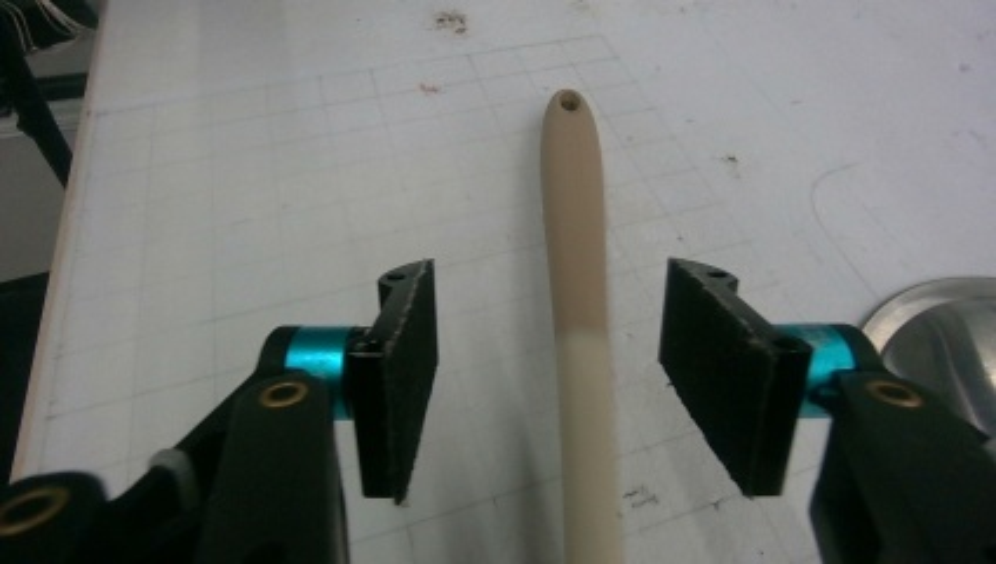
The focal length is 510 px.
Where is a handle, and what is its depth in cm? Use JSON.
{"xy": [576, 271], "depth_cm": 17.2}
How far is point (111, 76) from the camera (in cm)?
23.4
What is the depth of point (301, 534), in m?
0.046
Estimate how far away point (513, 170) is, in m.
0.208
